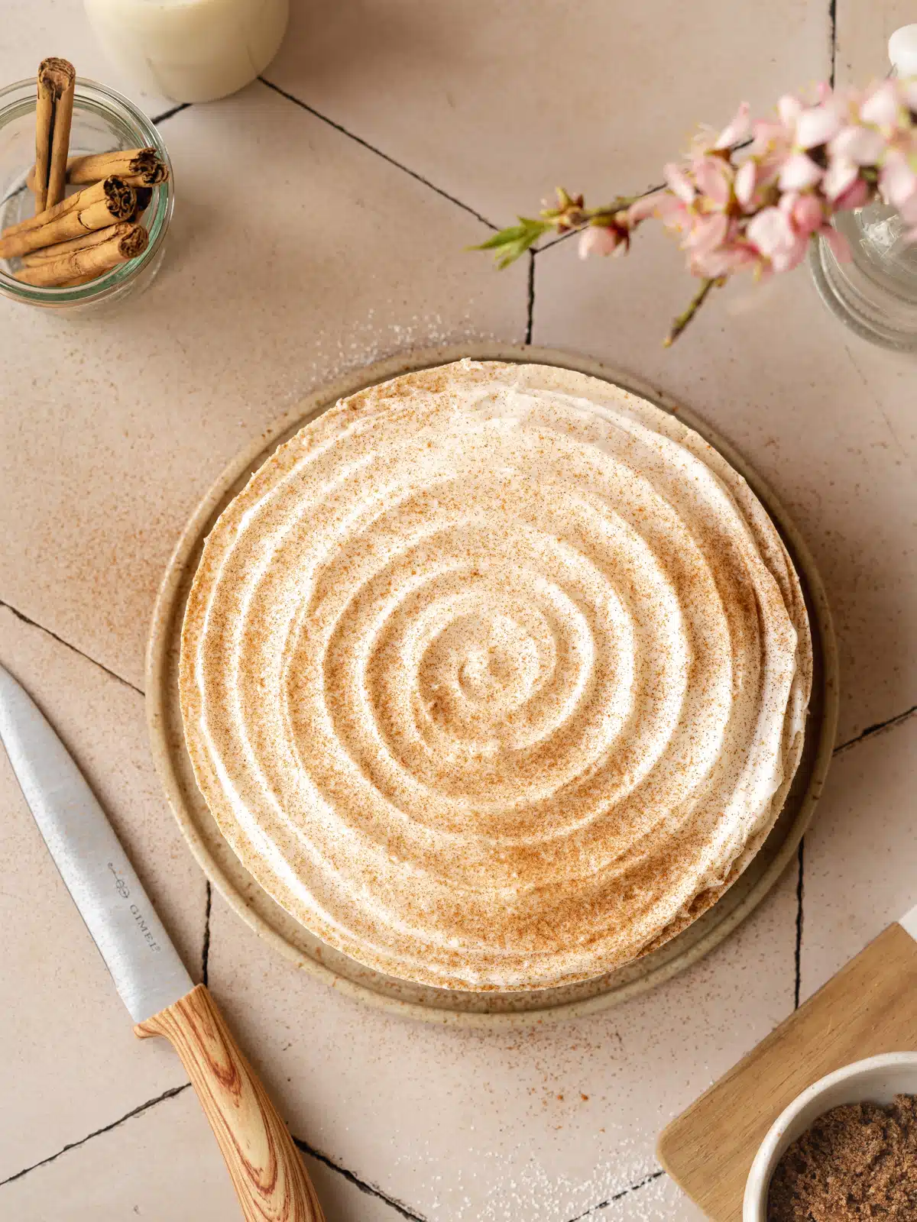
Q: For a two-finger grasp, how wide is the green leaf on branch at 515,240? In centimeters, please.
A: about 0.8 centimeters
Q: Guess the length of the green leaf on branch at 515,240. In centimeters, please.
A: about 2.2 centimeters
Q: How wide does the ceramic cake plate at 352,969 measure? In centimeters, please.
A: about 24.9 centimeters
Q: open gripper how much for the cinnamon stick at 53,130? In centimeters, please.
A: about 1.2 centimeters
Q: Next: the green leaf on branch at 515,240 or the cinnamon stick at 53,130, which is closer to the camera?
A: the green leaf on branch
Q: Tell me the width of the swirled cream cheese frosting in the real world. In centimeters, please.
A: about 21.6 centimeters
